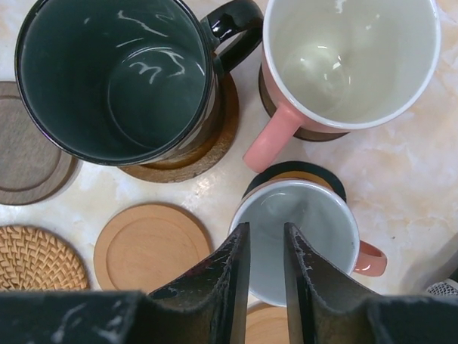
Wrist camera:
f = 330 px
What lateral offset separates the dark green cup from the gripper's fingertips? Left 10.4 centimetres
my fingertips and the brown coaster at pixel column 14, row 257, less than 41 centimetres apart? Yes
